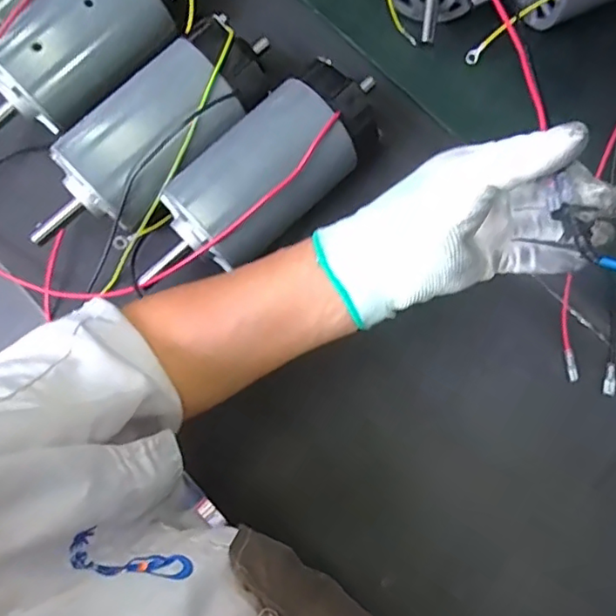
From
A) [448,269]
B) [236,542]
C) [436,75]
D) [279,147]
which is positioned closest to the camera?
[236,542]

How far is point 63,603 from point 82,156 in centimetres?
33.8

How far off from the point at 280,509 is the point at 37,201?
34.8 centimetres

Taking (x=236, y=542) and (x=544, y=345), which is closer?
(x=236, y=542)

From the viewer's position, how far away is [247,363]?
0.345 meters

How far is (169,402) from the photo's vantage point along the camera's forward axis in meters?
0.313

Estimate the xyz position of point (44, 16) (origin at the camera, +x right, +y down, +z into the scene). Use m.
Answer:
(-0.192, -0.212, 0.440)

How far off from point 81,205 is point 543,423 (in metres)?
0.389

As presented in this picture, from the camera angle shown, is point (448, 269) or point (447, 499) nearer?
point (448, 269)

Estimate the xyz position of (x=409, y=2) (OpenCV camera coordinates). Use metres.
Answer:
(0.086, -0.255, 0.486)

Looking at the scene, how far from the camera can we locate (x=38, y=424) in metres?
0.223

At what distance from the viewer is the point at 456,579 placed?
1.314 feet

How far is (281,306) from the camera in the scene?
327 millimetres

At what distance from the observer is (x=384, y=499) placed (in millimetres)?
418

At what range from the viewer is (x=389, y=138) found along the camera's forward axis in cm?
47.4

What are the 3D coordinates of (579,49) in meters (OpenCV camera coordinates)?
(0.238, -0.225, 0.497)

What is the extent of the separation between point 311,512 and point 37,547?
0.772 ft

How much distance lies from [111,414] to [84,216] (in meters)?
0.262

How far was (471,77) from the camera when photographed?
0.491 m

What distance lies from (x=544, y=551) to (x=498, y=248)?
225 millimetres

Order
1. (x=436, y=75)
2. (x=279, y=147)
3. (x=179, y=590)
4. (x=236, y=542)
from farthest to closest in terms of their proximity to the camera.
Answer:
(x=436, y=75) → (x=279, y=147) → (x=236, y=542) → (x=179, y=590)

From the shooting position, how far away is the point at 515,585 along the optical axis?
0.391 meters

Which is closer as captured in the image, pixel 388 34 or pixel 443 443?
pixel 443 443
